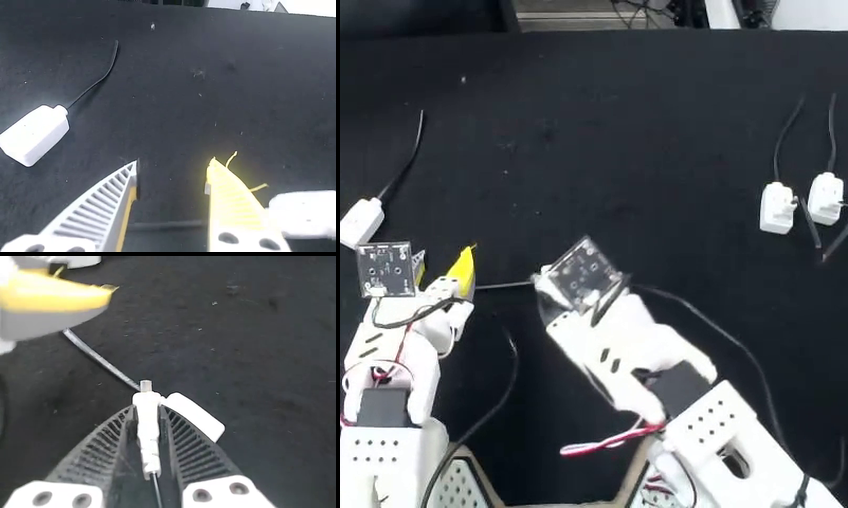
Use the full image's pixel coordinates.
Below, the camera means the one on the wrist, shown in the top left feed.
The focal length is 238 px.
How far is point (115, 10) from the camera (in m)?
0.350
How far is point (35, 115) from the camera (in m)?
0.197
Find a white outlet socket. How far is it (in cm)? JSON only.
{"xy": [34, 134], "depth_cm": 19.4}
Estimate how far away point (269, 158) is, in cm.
21.6
